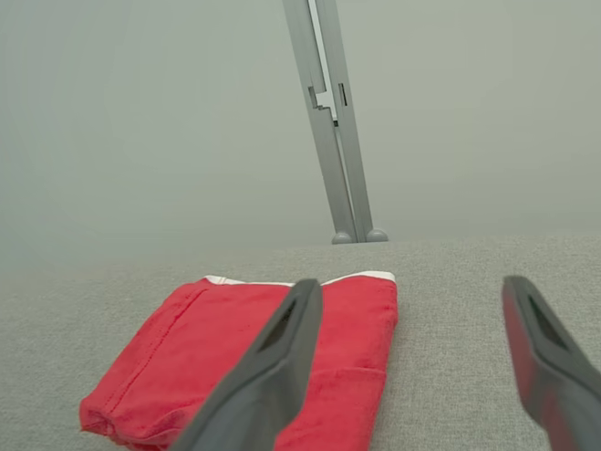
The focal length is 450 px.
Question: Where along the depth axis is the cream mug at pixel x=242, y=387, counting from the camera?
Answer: I'd need a view that shows the cream mug, and this one doesn't.

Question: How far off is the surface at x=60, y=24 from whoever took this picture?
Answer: 84.7cm.

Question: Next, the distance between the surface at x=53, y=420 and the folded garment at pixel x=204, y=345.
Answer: 13.2cm.

